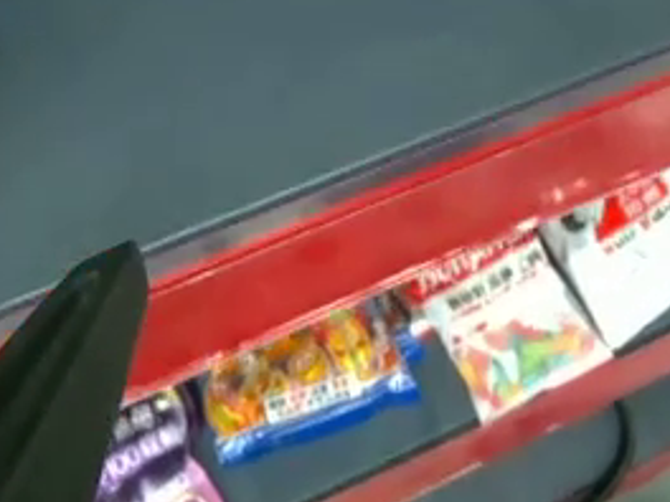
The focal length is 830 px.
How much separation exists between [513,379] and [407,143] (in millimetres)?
423

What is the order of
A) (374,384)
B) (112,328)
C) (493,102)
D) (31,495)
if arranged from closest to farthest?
(31,495) < (112,328) < (493,102) < (374,384)

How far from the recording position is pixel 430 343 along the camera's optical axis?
683 mm

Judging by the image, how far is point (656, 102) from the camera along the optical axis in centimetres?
29.9

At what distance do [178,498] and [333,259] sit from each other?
412 millimetres

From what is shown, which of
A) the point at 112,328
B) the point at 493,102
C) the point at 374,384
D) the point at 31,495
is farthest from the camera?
the point at 374,384

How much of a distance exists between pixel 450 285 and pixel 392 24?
0.39m

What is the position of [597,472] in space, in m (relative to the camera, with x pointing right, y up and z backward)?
(0.340, -0.288, -1.036)

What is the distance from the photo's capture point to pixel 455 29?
1.021 feet

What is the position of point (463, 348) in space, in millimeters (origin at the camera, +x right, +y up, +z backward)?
(105, -80, -669)

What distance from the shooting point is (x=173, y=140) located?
0.29 metres

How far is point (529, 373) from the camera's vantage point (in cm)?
66.9

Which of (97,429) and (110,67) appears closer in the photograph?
(97,429)

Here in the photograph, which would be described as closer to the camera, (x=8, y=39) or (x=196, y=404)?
(x=8, y=39)

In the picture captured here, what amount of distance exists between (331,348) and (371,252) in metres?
0.38

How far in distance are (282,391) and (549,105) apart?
0.41 metres

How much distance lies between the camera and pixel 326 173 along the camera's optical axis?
283 mm

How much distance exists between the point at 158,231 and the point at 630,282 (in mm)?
515

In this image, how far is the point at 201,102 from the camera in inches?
11.93

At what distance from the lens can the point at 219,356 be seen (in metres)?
0.29

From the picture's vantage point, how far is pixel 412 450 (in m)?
0.65

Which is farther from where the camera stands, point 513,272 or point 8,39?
point 513,272

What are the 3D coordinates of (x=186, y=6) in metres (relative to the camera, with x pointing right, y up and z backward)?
(-0.055, 0.091, -0.327)
